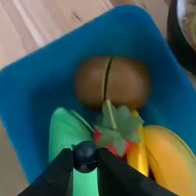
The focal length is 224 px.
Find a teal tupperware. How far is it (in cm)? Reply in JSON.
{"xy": [13, 106], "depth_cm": 18.0}
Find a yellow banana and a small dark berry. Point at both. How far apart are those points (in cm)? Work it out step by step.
Yellow banana: pixel (172, 164), depth ~ 17.1 cm
Small dark berry: pixel (83, 156), depth ~ 10.1 cm
Gap in the image plane ~ 7.6 cm
Depth gap = 17.1 - 10.1 = 7.0 cm
Total distance = sqrt(gap in the image plane**2 + depth gap**2) = sqrt(7.6**2 + 7.0**2) = 10.3 cm
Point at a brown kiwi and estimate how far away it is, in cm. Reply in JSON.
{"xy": [111, 80], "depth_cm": 16.8}
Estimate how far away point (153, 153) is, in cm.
17.7
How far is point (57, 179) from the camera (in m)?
0.072
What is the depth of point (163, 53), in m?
0.155
